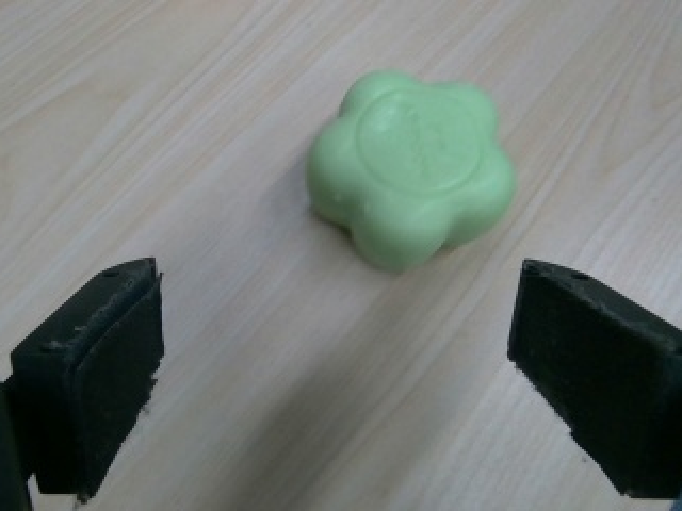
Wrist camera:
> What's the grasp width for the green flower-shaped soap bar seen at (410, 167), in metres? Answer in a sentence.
A gripper closing on the green flower-shaped soap bar seen at (410, 167) needs an opening of about 0.060 metres.
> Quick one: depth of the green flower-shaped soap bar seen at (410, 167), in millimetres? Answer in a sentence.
In this image, the depth of the green flower-shaped soap bar seen at (410, 167) is roughly 136 millimetres.
